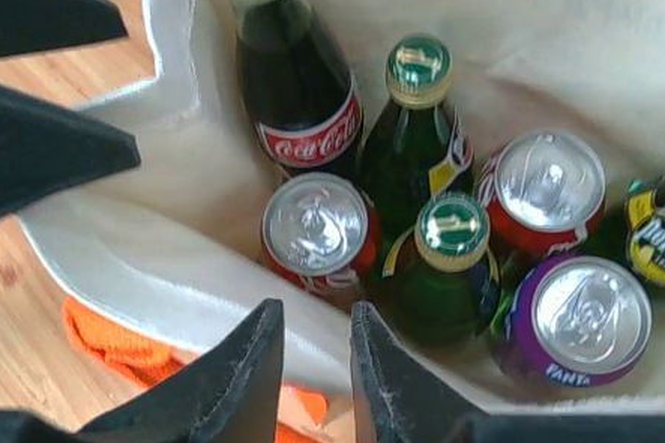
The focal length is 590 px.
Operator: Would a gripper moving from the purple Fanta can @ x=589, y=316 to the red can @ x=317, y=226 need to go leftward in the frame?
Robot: yes
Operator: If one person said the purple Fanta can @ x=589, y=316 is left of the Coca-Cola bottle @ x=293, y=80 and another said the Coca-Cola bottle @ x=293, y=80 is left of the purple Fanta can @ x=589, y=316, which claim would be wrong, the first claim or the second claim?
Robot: the first claim
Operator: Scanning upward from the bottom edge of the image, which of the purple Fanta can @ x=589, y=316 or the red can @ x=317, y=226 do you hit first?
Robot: the purple Fanta can
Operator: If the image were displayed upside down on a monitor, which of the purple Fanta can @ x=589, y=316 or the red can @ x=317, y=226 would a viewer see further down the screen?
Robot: the red can
